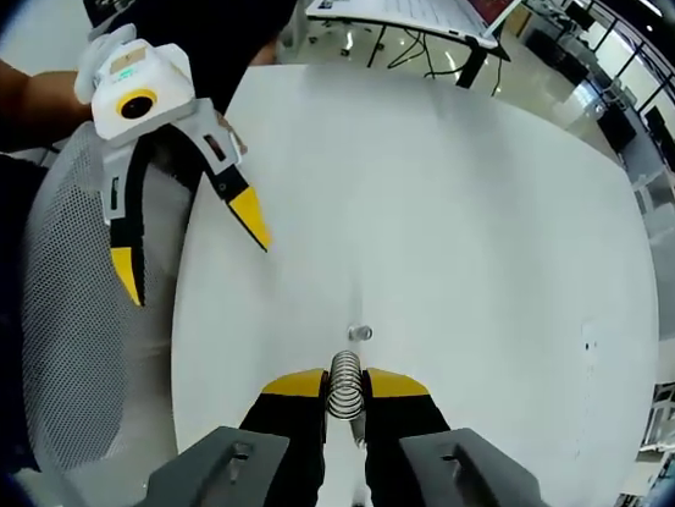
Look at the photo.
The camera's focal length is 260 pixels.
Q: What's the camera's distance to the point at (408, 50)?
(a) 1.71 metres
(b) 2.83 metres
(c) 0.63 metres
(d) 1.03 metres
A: a
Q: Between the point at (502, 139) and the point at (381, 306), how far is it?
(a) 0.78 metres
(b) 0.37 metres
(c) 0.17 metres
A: b
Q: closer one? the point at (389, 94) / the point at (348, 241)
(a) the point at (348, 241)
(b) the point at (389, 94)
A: a
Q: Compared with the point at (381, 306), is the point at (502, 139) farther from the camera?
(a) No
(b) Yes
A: b
